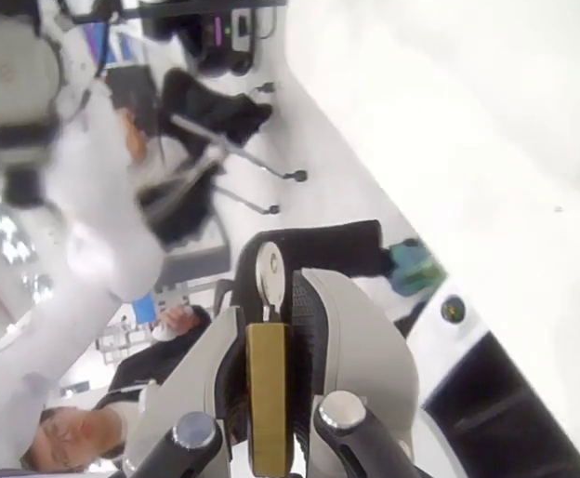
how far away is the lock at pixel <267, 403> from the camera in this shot 9.0 cm, roughly.
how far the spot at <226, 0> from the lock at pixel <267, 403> approx 145.9 cm
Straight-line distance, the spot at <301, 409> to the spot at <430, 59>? roughly 29.2 cm
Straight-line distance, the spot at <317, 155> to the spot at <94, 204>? Roughly 155.3 cm in a straight line.
